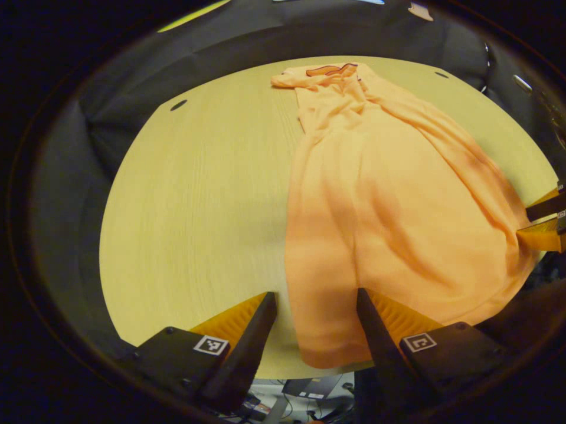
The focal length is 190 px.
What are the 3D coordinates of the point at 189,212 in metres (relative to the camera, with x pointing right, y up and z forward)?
(-0.114, 0.000, 0.209)

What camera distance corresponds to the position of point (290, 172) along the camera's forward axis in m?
0.201

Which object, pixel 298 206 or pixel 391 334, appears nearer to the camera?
pixel 391 334

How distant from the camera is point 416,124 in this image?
18.8 centimetres

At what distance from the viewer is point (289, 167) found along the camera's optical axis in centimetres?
20.4

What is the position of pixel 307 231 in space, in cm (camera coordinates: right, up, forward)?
(2.2, -2.0, 16.4)

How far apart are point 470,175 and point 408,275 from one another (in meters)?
0.163

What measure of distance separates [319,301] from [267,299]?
4.2 cm

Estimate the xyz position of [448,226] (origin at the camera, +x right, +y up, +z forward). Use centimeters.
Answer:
(15.7, -1.5, 12.8)

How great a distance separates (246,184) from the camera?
0.676 ft

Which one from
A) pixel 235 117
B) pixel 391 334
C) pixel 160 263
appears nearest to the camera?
pixel 391 334

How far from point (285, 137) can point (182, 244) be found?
0.194m

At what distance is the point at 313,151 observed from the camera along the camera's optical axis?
199 millimetres

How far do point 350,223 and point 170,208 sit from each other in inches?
8.66

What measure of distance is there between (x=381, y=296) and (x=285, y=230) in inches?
4.16

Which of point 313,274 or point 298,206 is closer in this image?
point 313,274

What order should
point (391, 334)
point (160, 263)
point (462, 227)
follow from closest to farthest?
1. point (391, 334)
2. point (462, 227)
3. point (160, 263)

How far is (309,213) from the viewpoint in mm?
171

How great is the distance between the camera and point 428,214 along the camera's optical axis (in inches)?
5.48

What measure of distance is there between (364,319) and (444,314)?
8.4cm

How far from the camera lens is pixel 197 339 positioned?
6.7 cm

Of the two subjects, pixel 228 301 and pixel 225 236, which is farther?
pixel 225 236

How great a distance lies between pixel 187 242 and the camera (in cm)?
19.1
